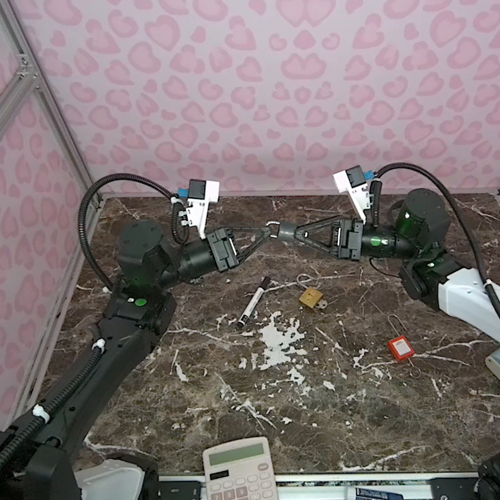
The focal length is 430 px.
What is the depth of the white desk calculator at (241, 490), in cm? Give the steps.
Real span ≈ 11.8 cm
Endpoints: (207, 495), (275, 485)
Span in pixels = √((275 − 207)² + (495 − 485)²) = 69 px
Distance from the camera = focal length × real span ÷ span in pixels = 430 × 11.8 ÷ 69 = 73.5 cm
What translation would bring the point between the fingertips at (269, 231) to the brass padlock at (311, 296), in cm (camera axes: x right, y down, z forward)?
9.2, 15.2, 31.2
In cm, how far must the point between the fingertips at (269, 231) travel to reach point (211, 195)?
10.8
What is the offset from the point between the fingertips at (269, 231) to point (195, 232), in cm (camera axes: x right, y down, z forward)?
-11.1, 0.2, -3.7
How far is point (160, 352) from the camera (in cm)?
93.3
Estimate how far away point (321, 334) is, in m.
0.953
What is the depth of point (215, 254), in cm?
62.2
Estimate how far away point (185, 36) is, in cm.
93.3
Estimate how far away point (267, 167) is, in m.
1.204
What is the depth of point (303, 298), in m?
1.003
